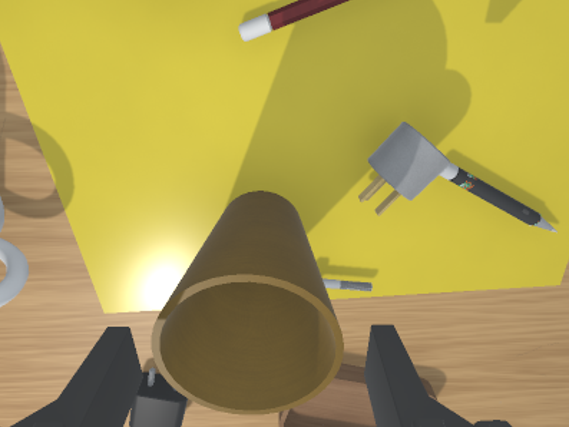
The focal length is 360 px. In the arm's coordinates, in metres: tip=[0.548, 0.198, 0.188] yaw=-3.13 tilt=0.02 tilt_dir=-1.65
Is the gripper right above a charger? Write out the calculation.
Charger: pixel (404, 165)
Where the gripper would land: (265, 208)
Error right in the picture ≈ 0.069 m
Error up in the picture ≈ 0.034 m
Picture right, in the arm's axes = (cos(yaw), sin(yaw)) = (cos(-3.13), sin(-3.13)) = (-1.000, -0.012)
Picture up, in the arm's axes = (-sin(yaw), cos(yaw)) = (0.012, -1.000)
Move = error right * picture right + error up * picture up = 0.069 * (-1.000, -0.012) + 0.034 * (0.012, -1.000) = (-0.069, -0.035) m
Goal = tip + move = (0.548, 0.198) + (-0.069, -0.035) = (0.479, 0.163) m
Distance to move = sqrt((-0.069)^2 + (-0.035)^2) = 0.077 m
Lined up (within 0.02 m)? 0.077 >= 0.02, so no
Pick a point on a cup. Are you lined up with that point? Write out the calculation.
Cup: pixel (250, 323)
Where the gripper would land: (265, 208)
Error right in the picture ≈ -0.007 m
Error up in the picture ≈ -0.043 m
Picture right, in the arm's axes = (cos(yaw), sin(yaw)) = (cos(-3.13), sin(-3.13)) = (-1.000, -0.012)
Picture up, in the arm's axes = (-sin(yaw), cos(yaw)) = (0.012, -1.000)
Move = error right * picture right + error up * picture up = -0.007 * (-1.000, -0.012) + (-0.043) * (0.012, -1.000) = (0.006, 0.043) m
Goal = tip + move = (0.548, 0.198) + (0.006, 0.043) = (0.554, 0.241) m
Distance to move = sqrt(0.006^2 + 0.043^2) = 0.043 m
Lined up (within 0.02 m)? 0.043 >= 0.02, so no
